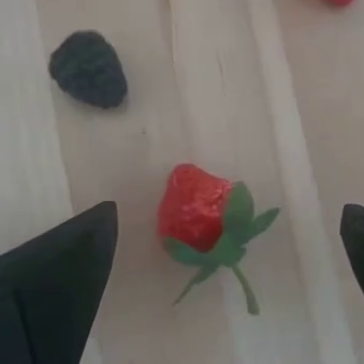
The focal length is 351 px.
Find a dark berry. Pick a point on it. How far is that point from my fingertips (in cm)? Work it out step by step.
Where the fingertips would meet: pixel (230, 230), depth ≈ 10.9 cm
Dark berry: pixel (89, 71), depth ≈ 12.5 cm
Ahead = object depth - fingertip depth = 12.5 - 10.9 = 1.6 cm
Right of the fingertips ≈ -4.9 cm
Down from the fingertips ≈ -5.4 cm
Straight-line distance = √(ahead² + right² + down²) = √(1.6² + (-4.9)² + (-5.4)²) = 7.5 cm
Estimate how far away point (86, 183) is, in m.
0.13
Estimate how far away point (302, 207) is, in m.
0.14
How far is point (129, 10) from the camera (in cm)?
14.0
